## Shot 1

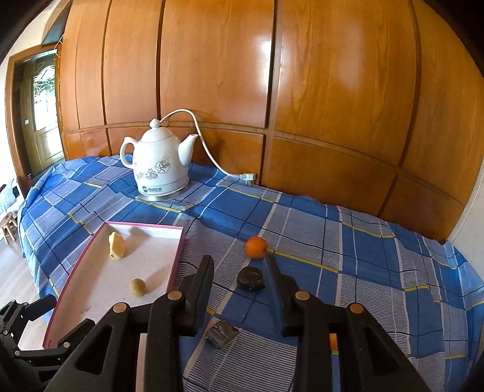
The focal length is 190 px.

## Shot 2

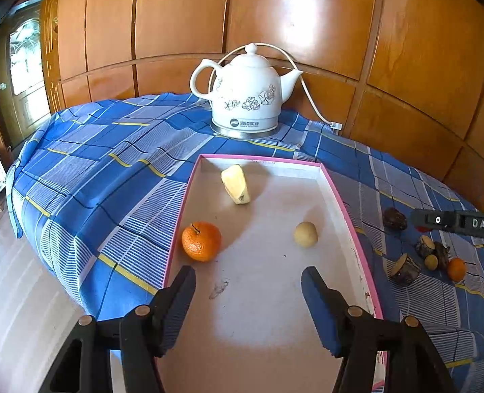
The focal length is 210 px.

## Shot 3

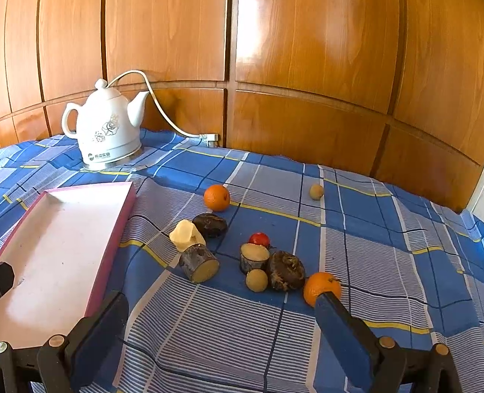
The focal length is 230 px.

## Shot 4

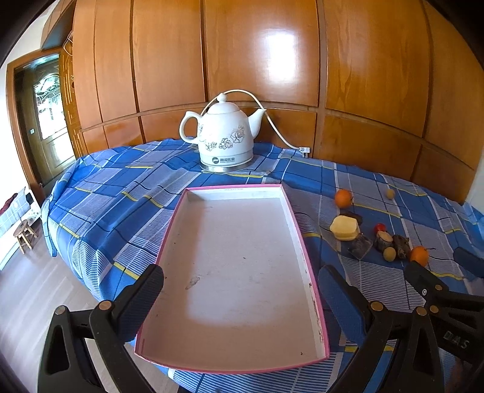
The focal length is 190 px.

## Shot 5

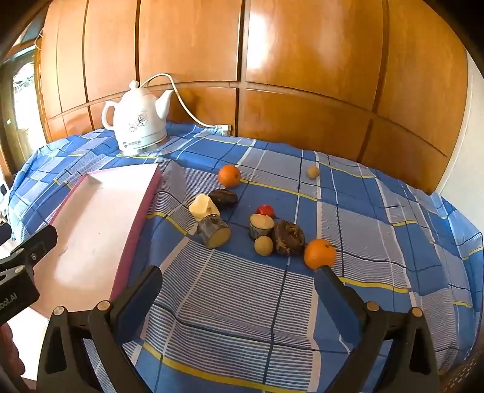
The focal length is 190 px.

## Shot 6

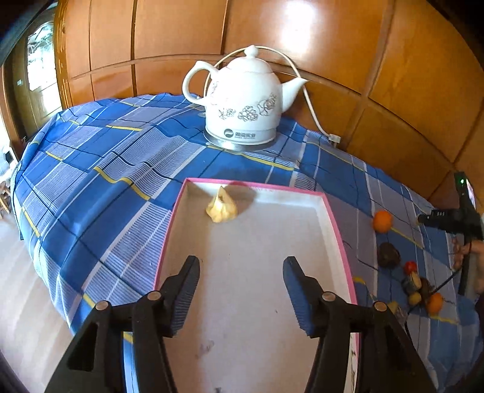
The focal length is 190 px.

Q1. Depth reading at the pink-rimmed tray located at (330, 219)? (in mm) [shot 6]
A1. It's about 214 mm away.

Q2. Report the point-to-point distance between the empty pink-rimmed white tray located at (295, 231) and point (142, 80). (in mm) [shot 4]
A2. approx 841 mm

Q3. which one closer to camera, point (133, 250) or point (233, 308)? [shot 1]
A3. Closer: point (233, 308)

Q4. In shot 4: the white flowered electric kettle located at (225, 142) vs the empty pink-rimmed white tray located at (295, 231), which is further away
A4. The white flowered electric kettle, it's more distant.

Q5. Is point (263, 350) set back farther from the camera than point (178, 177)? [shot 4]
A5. no

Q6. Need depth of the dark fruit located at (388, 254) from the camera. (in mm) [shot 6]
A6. I'd estimate 203 mm.

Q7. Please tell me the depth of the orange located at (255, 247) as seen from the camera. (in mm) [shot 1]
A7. Depth: 305 mm.

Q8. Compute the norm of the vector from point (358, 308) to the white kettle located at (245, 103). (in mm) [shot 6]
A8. Close to 304 mm.

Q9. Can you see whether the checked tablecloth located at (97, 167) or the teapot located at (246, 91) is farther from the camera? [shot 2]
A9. The teapot, by depth.

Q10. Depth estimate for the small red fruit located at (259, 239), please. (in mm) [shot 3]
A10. That's 275 mm.

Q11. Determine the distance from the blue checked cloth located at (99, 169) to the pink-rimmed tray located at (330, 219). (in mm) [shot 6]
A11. Just about 359 mm.

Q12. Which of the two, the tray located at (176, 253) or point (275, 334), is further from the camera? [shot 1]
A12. The tray located at (176, 253).

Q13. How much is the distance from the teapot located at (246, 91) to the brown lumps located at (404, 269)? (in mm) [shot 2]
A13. roughly 378 mm

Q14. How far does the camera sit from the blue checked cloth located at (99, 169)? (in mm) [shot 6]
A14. I'd estimate 242 mm.

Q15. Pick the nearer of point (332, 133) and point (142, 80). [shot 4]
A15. Point (332, 133) is nearer.

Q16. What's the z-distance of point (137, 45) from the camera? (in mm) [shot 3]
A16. Its depth is about 472 mm.

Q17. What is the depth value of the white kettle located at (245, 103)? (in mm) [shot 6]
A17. Its depth is about 268 mm.

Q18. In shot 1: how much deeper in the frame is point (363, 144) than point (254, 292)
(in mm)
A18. Close to 102 mm.

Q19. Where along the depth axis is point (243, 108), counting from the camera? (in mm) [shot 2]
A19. 371 mm.

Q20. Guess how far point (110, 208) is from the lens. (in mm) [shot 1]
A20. 401 mm, roughly.

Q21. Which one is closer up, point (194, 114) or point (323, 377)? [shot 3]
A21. Going with point (323, 377).

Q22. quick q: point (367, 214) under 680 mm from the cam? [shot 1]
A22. yes

